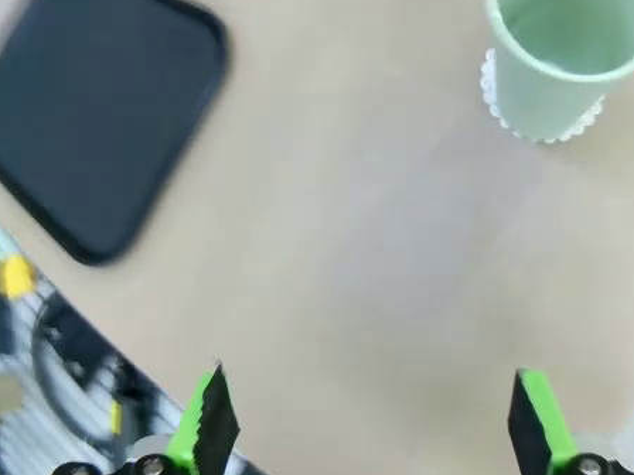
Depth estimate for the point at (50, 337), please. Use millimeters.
661 millimeters.
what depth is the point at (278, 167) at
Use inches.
16.5 inches.
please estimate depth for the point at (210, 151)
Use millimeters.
439 millimeters.
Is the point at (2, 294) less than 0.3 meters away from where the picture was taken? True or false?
False.
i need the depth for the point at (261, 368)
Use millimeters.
416 millimeters.
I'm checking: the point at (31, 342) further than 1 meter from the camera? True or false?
False.
